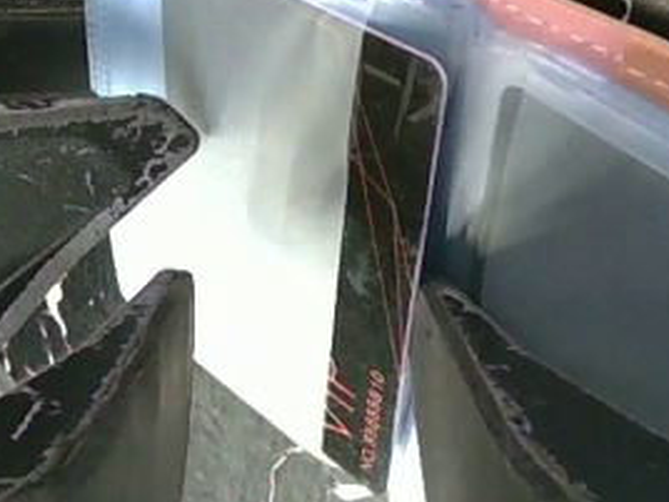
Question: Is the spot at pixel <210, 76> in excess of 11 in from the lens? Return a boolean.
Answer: False

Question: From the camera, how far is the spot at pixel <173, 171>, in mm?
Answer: 156 mm.

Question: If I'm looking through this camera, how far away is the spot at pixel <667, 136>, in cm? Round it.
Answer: 11 cm.

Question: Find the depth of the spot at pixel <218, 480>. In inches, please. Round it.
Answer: 10 in.

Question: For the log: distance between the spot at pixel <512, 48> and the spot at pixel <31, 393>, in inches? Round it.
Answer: 3 in.

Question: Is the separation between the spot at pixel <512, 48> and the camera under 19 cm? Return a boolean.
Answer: True

